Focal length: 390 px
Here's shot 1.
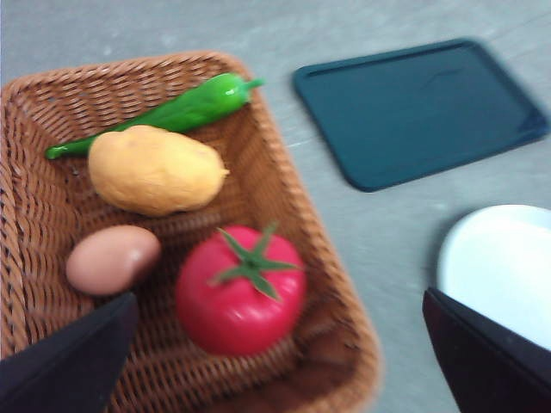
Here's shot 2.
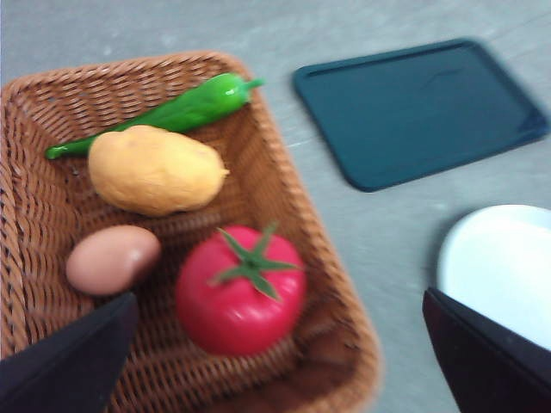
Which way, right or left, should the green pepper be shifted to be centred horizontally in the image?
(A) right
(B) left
A
